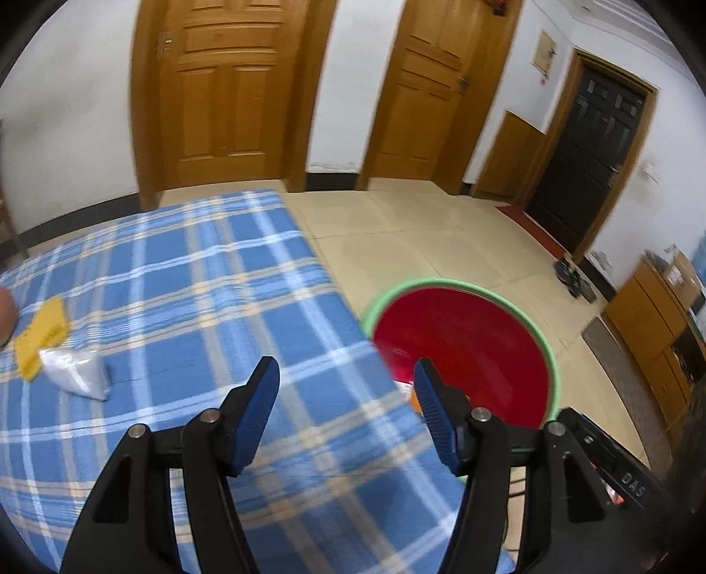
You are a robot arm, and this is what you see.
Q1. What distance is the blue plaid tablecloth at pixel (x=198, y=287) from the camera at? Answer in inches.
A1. Around 8.5in

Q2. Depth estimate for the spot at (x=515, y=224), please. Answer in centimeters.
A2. Around 203.0cm

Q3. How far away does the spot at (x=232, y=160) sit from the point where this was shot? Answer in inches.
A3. Around 54.6in

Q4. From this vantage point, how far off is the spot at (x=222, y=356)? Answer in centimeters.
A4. Around 18.0cm

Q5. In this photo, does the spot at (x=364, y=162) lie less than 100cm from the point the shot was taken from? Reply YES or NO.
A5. NO

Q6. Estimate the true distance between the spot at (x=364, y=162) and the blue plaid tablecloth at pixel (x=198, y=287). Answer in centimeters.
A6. Around 158.3cm

